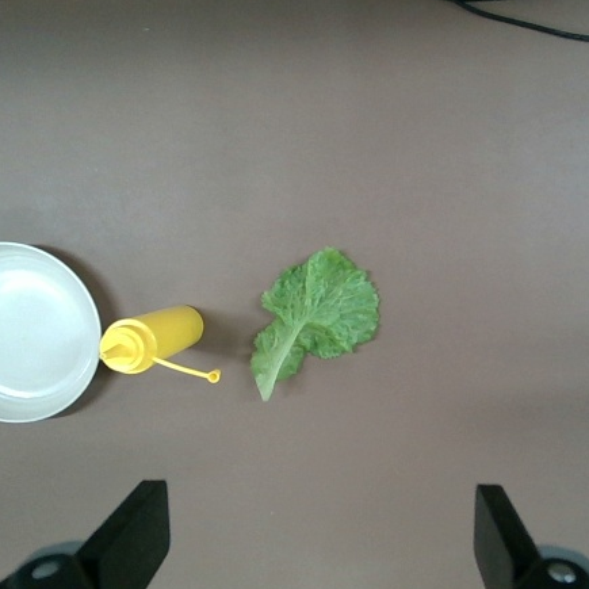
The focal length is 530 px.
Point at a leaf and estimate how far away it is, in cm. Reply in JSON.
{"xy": [322, 299], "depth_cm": 56.2}
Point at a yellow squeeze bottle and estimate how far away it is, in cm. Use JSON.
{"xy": [138, 343], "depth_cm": 43.6}
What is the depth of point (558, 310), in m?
0.578
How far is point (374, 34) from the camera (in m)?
0.548
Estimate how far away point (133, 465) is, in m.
0.603
